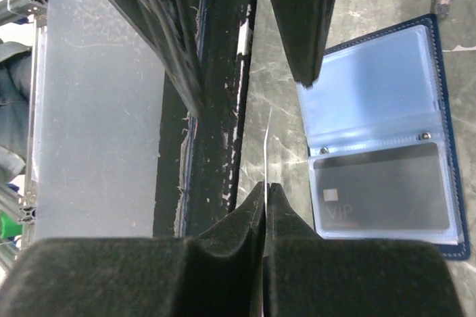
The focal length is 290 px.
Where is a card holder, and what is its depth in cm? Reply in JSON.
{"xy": [385, 171], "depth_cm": 19.6}
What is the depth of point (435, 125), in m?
0.181
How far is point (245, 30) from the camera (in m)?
0.280
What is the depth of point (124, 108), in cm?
39.1
